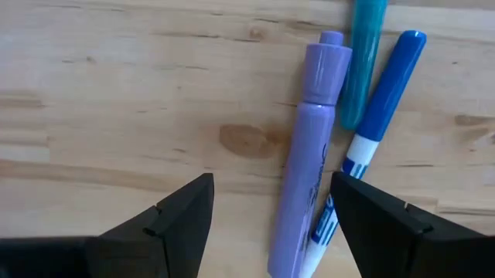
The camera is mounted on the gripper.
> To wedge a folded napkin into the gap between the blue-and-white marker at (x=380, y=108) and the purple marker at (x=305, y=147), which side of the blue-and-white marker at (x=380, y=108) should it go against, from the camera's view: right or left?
Left.
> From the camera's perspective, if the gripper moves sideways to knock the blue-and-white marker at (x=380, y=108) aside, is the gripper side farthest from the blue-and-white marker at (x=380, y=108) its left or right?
Left.
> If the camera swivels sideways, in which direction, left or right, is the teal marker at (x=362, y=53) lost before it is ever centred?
Left.
